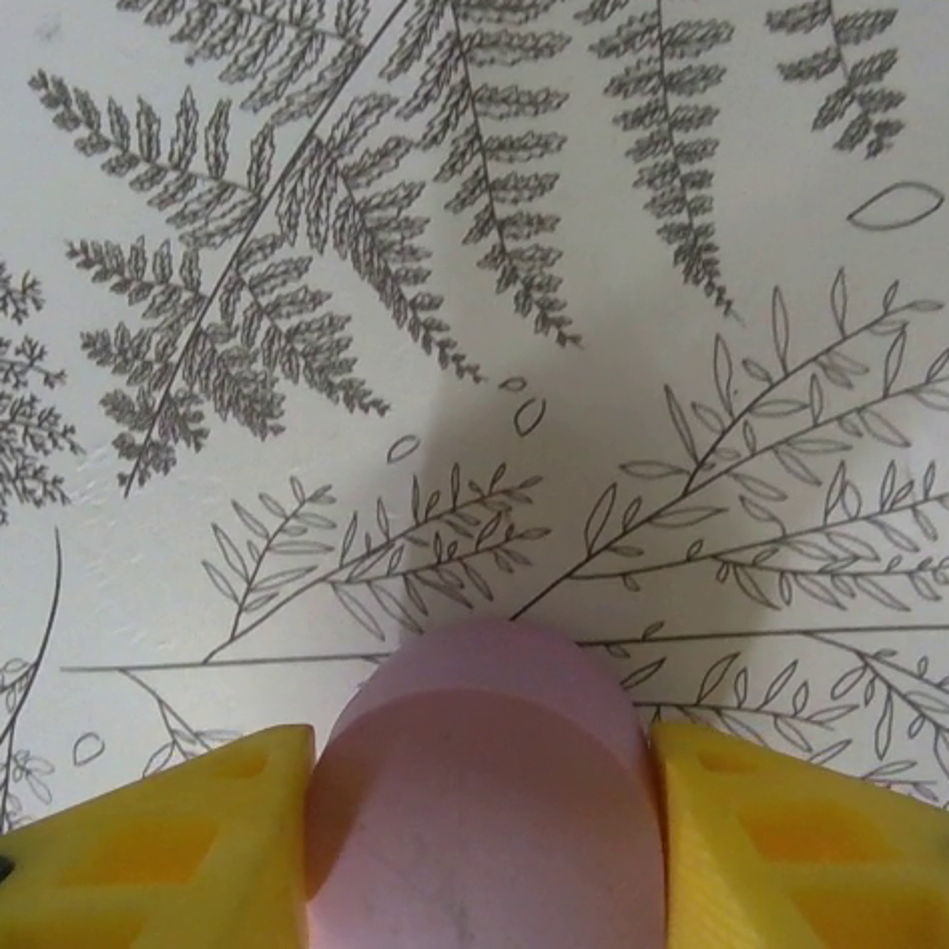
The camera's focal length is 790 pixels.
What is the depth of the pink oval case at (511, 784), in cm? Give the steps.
Physical size ≈ 3.5 cm
Edges: (311, 784), (651, 784)
Size in pixels = 651 - 311 = 340 px
Distance from the camera = focal length * physical size / size in pixels = 790 * 3.5 / 340 = 8.1 cm
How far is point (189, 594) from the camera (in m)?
0.112
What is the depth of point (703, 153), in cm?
8.7
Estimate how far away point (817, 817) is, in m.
0.071
